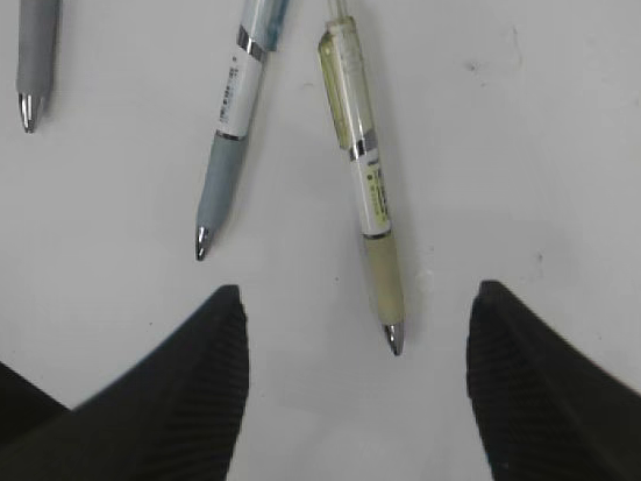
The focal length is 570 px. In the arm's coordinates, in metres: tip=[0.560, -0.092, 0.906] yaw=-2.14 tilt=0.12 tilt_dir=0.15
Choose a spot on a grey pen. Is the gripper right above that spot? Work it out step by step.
Grey pen: at (36, 4)
Where the gripper would land: (372, 153)
Gap right in the picture ≈ -0.129 m
Gap up in the picture ≈ 0.054 m
Picture right, in the arm's axes = (cos(yaw), sin(yaw)) = (cos(-2.14), sin(-2.14)) = (-0.539, -0.842)
Picture up, in the arm's axes = (-sin(yaw), cos(yaw)) = (0.842, -0.539)
Move = gap right · picture right + gap up · picture up = -0.129 · (-0.539, -0.842) + 0.054 · (0.842, -0.539) = (0.115, 0.080) m
New position = tip + move = (0.560, -0.092) + (0.115, 0.080) = (0.675, -0.012) m
Length of the move = √(0.115² + 0.080²) = 0.140 m
Lined up (within 0.02 m)? 0.140 ≥ 0.02, so no
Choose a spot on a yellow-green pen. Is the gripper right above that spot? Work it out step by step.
Yellow-green pen: at (361, 169)
Where the gripper would land: (372, 153)
Gap right in the picture ≈ -0.005 m
Gap up in the picture ≈ -0.005 m
Picture right, in the arm's axes = (cos(yaw), sin(yaw)) = (cos(-2.14), sin(-2.14)) = (-0.539, -0.842)
Picture up, in the arm's axes = (-sin(yaw), cos(yaw)) = (0.842, -0.539)
Move = gap right · picture right + gap up · picture up = -0.005 · (-0.539, -0.842) + (-0.005) · (0.842, -0.539) = (-0.002, 0.007) m
New position = tip + move = (0.560, -0.092) + (-0.002, 0.007) = (0.558, -0.085) m
Length of the move = √((-0.002)² + 0.007²) = 0.007 m
Lined up (within 0.02 m)? 0.007 < 0.02, so yes
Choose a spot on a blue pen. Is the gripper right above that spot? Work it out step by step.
Blue pen: at (244, 85)
Where the gripper would land: (372, 153)
Gap right in the picture ≈ -0.049 m
Gap up in the picture ≈ 0.025 m
Picture right, in the arm's axes = (cos(yaw), sin(yaw)) = (cos(-2.14), sin(-2.14)) = (-0.539, -0.842)
Picture up, in the arm's axes = (-sin(yaw), cos(yaw)) = (0.842, -0.539)
Move = gap right · picture right + gap up · picture up = -0.049 · (-0.539, -0.842) + 0.025 · (0.842, -0.539) = (0.047, 0.028) m
New position = tip + move = (0.560, -0.092) + (0.047, 0.028) = (0.607, -0.064) m
Length of the move = √(0.047² + 0.028²) = 0.055 m
Lined up (within 0.02 m)? 0.055 ≥ 0.02, so no
